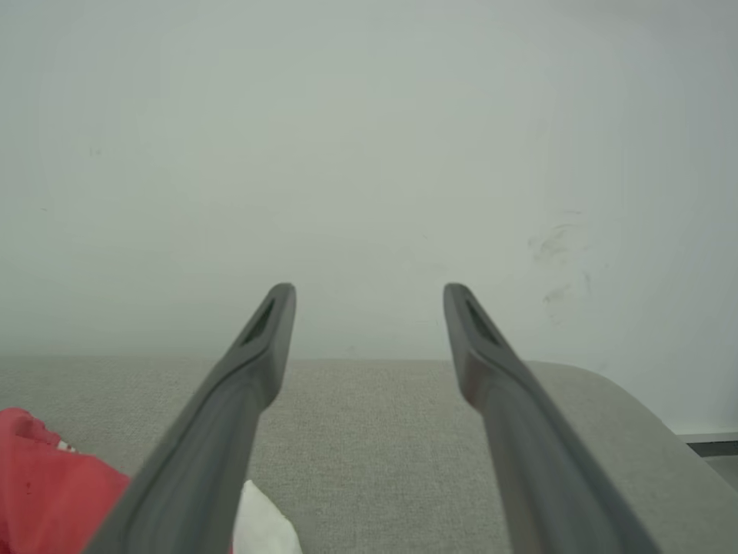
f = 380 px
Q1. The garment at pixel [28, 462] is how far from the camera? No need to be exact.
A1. 22 cm.

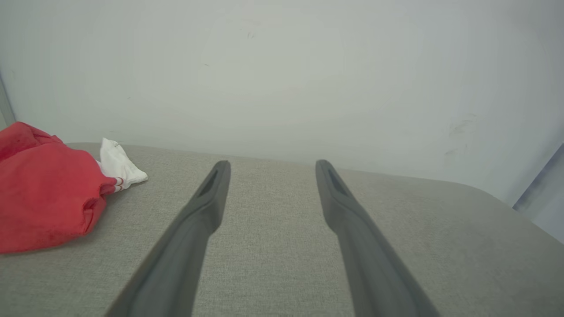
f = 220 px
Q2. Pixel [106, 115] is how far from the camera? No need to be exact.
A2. 59 cm.

